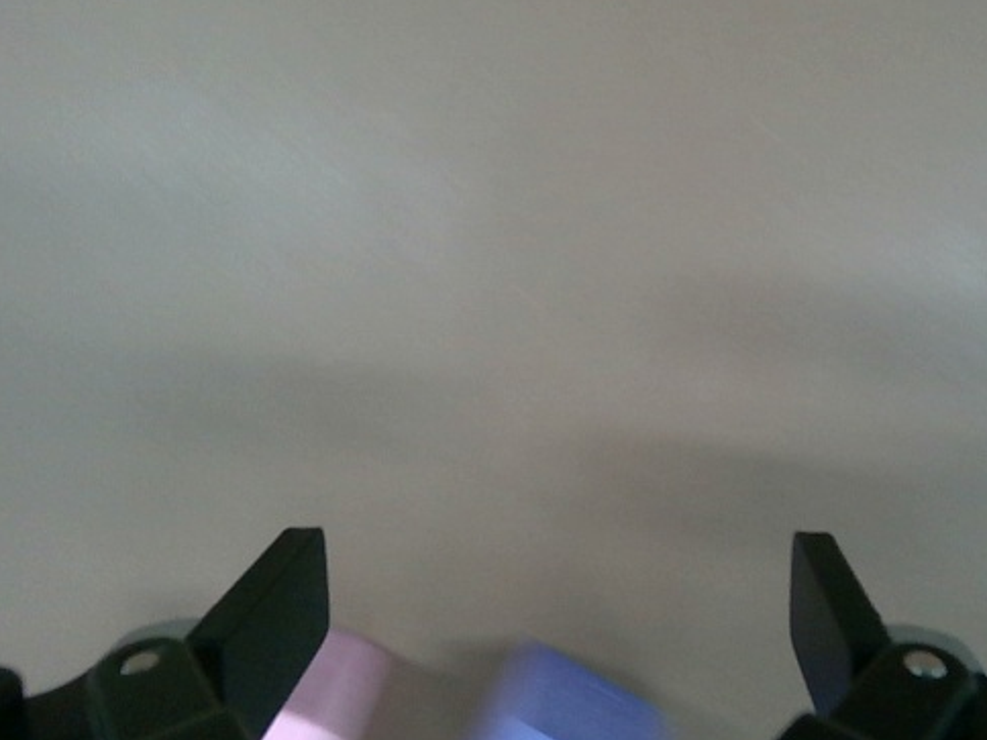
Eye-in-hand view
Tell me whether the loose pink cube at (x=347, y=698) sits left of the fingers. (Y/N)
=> Y
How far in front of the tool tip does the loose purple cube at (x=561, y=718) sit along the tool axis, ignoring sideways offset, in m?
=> The loose purple cube at (x=561, y=718): 0.110 m.
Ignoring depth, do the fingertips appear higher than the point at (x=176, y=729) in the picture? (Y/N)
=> Y.
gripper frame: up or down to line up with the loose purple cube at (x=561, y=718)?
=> It's down in the gripper's frame.
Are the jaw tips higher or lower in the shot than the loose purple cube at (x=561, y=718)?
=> In the shot, the jaw tips appear higher than the loose purple cube at (x=561, y=718).
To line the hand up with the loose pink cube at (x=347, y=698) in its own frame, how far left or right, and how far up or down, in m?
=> It's 0.085 m to the left and 0.102 m down.
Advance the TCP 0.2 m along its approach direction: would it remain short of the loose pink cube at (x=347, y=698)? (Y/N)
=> N
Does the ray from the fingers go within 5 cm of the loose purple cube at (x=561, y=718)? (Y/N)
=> N
